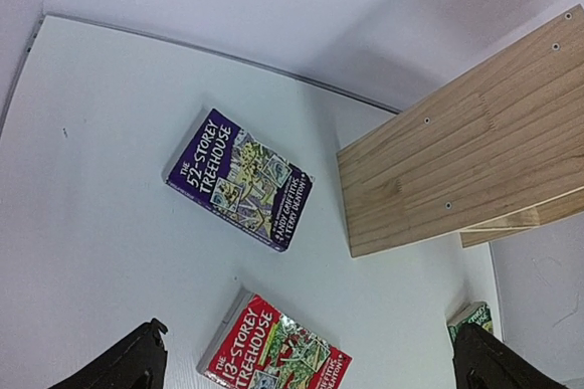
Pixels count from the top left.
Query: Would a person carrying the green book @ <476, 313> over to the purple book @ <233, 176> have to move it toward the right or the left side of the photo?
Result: left
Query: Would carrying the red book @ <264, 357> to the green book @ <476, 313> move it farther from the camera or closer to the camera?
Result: farther
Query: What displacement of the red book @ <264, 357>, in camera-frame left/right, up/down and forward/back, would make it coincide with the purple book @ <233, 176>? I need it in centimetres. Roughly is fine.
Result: left: 5; up: 24; forward: 7
